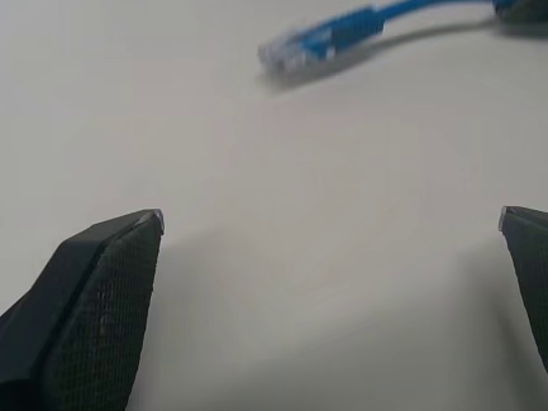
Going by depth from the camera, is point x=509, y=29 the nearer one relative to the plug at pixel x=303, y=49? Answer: nope
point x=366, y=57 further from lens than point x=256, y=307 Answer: yep
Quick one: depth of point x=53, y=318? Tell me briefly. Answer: I'd say 6.4 centimeters.
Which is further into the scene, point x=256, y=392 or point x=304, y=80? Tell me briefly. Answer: I'd go with point x=304, y=80.
